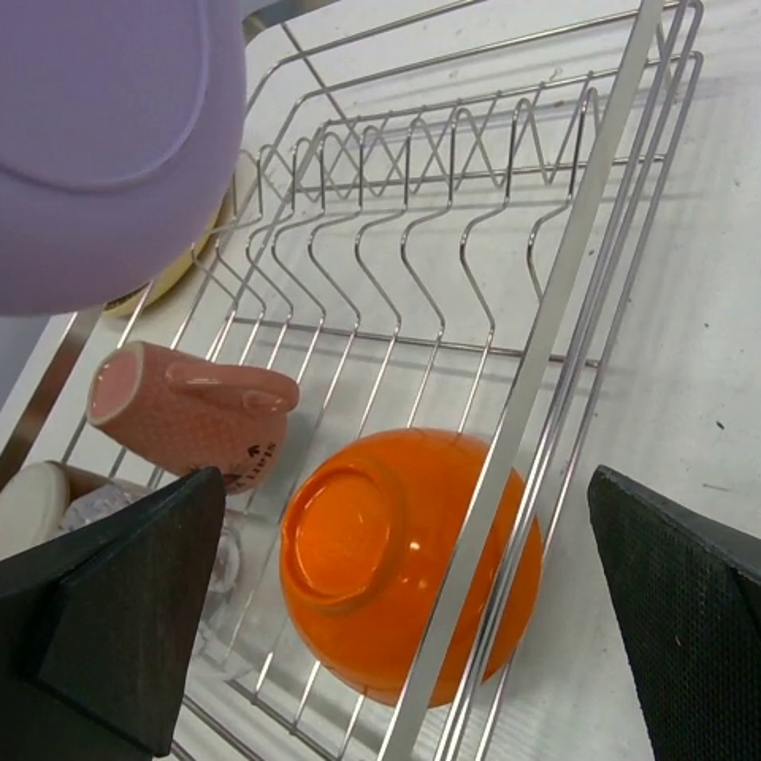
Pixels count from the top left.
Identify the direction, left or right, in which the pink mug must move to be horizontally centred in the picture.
right

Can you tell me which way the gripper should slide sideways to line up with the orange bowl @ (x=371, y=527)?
left

